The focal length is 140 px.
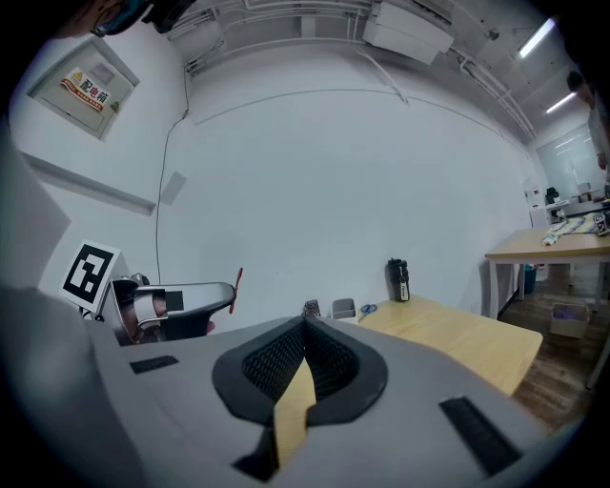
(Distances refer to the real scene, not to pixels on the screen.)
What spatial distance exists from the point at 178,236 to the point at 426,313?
120.5cm

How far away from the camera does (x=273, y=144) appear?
69.5cm

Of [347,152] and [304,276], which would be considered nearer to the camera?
[304,276]

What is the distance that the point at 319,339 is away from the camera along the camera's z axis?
84 mm

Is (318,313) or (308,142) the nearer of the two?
(318,313)

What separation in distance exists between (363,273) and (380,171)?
54.3 centimetres

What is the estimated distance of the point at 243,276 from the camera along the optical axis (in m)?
0.632

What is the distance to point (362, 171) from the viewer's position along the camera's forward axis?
67.5 centimetres

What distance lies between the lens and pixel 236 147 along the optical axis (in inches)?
27.54

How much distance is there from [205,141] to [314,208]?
85.7 cm

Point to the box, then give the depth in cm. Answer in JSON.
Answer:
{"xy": [342, 308], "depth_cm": 55.1}

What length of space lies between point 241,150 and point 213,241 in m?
0.532

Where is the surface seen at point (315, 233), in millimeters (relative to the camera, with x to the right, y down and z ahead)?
(47, -44, 647)

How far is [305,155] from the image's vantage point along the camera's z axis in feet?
2.247

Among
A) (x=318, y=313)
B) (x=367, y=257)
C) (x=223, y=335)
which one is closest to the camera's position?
(x=223, y=335)

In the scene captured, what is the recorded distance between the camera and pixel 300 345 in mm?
95

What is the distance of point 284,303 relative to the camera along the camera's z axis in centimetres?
61.9

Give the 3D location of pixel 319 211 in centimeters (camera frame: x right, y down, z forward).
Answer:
(6.5, -14.7, 65.6)
